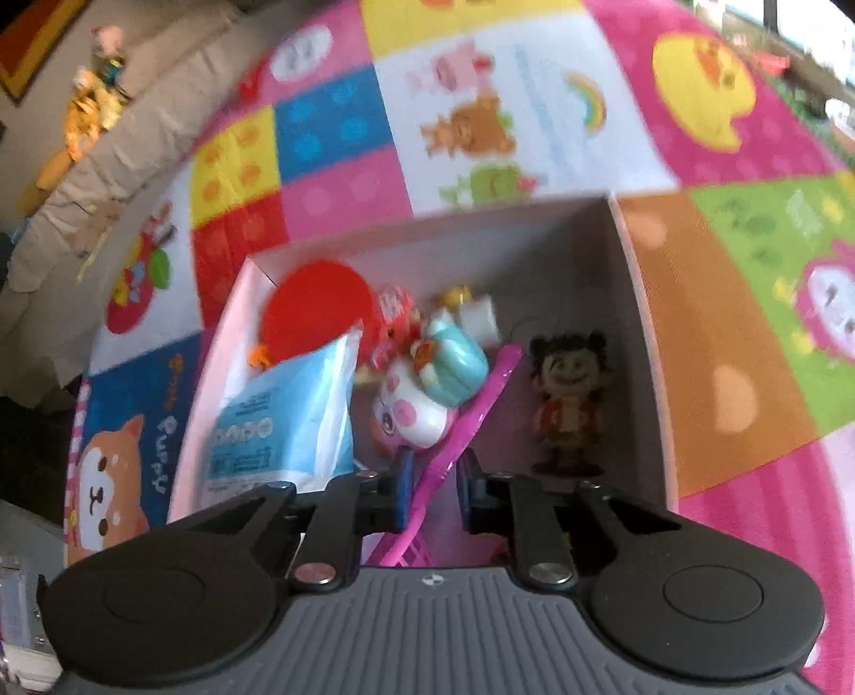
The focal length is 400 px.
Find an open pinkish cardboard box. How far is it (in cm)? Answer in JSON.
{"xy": [535, 241], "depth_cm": 17.8}
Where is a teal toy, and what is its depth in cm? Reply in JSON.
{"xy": [455, 364], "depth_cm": 16.0}
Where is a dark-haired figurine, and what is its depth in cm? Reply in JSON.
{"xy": [567, 407], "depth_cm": 15.5}
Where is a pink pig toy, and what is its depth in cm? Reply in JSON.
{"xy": [412, 415], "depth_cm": 15.5}
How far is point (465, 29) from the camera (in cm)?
25.2
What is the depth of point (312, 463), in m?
0.142
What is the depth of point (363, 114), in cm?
27.5
